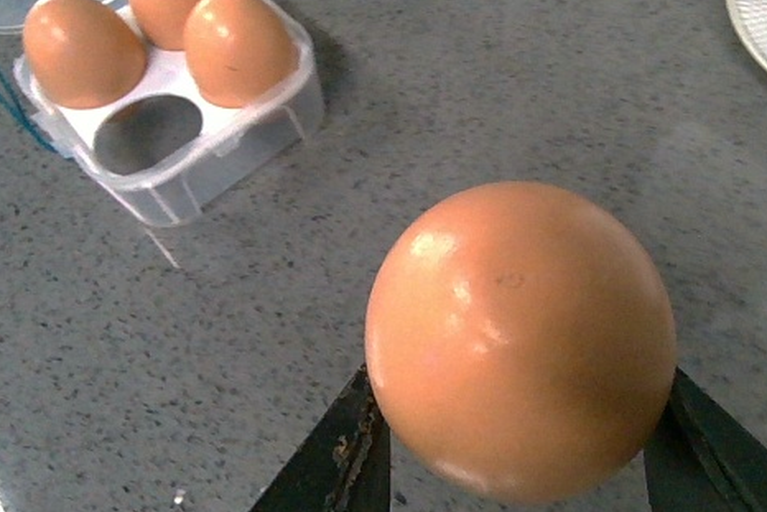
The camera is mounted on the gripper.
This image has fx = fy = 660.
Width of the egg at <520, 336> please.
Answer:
1.6 in.
